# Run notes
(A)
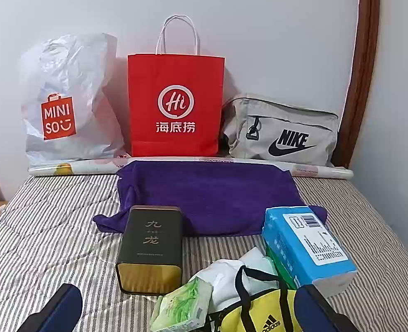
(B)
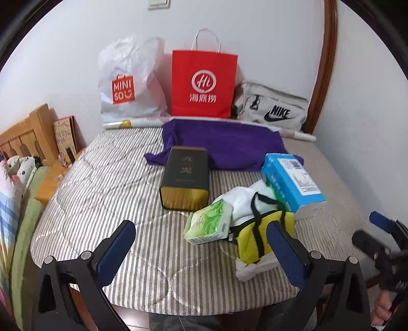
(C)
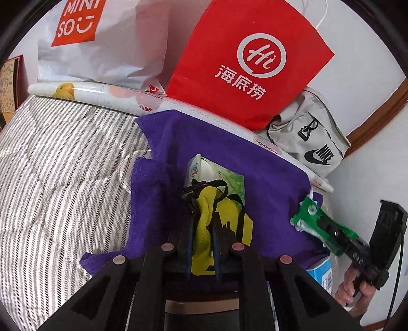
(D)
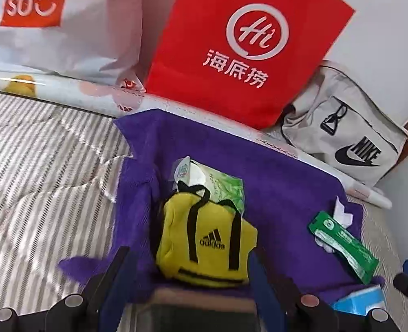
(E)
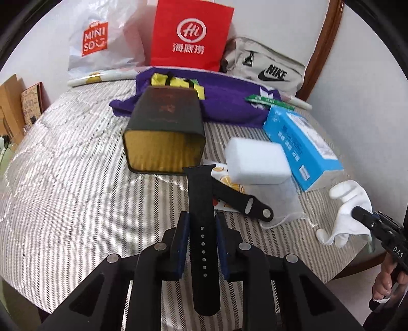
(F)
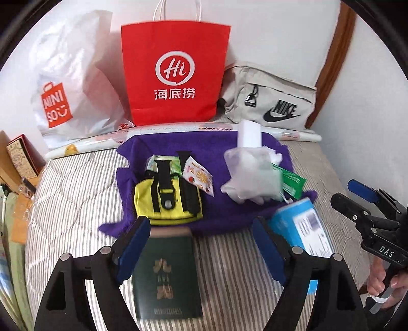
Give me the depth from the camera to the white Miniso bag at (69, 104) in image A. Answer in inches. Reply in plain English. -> About 19.5 in.
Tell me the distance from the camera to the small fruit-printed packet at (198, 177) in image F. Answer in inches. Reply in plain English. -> 10.5 in, roughly.
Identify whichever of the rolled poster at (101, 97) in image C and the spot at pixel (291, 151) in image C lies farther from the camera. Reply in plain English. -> The spot at pixel (291, 151) in image C is the farther one.
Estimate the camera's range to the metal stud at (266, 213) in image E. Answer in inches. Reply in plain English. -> Its depth is about 6.6 in.
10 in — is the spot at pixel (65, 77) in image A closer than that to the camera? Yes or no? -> no
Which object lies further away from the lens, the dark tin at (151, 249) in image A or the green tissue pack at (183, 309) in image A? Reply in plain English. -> The more distant is the dark tin.
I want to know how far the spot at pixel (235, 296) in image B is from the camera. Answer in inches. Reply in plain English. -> 6.7 in.
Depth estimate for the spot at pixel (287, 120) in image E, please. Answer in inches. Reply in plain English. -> Approximately 8.8 in.
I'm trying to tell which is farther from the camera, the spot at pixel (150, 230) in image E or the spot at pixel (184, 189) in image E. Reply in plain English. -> the spot at pixel (184, 189) in image E
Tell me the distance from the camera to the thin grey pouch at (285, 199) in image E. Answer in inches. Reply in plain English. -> That's 7.6 in.
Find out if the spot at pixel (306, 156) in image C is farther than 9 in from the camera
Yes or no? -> yes
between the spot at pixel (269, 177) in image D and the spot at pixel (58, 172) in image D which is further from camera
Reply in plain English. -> That would be the spot at pixel (269, 177) in image D.
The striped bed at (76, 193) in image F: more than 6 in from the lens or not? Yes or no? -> yes
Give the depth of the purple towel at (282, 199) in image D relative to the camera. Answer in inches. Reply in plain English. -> Maybe 13.4 in.
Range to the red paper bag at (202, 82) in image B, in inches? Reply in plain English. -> I'd say 18.9 in.
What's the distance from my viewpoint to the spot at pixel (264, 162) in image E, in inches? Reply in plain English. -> It's 6.7 in away.
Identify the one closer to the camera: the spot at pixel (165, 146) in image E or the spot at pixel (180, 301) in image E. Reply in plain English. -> The spot at pixel (180, 301) in image E is closer.
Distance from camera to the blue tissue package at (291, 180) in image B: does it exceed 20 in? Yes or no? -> no
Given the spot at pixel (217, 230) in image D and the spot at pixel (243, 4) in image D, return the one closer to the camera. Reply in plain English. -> The spot at pixel (217, 230) in image D is closer.
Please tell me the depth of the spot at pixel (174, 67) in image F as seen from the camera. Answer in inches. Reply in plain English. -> Approximately 10.8 in.
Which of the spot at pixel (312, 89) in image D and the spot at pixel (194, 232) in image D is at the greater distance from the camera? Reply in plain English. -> The spot at pixel (312, 89) in image D is farther.
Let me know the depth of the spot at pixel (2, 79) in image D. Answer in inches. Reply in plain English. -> Its depth is about 8.9 in.
